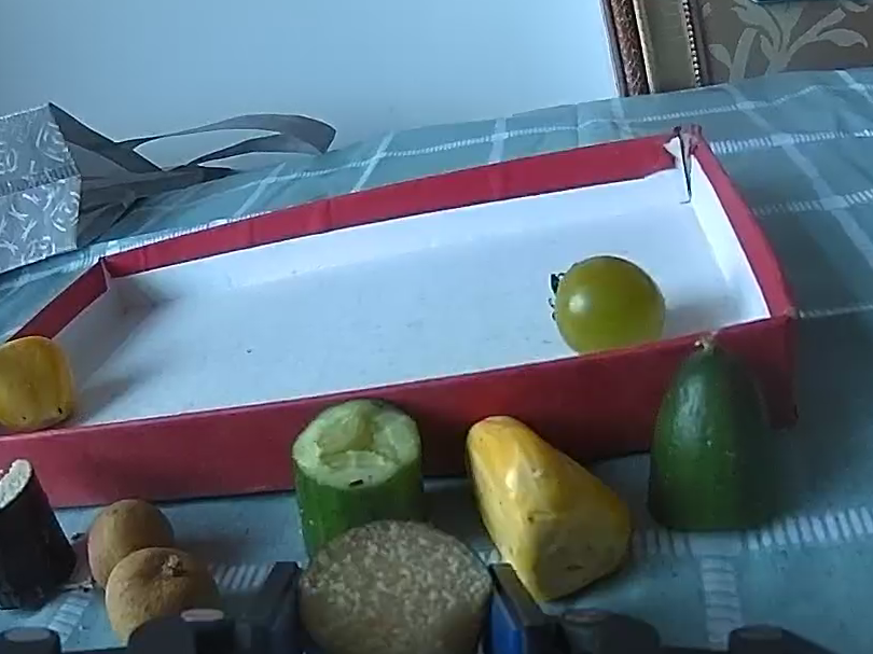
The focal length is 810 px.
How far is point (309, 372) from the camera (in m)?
0.309
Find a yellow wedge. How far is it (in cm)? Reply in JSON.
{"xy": [545, 509], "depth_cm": 17.1}
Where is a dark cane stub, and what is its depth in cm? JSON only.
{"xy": [395, 616], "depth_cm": 12.0}
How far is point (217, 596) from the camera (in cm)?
19.5
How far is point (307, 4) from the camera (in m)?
0.737
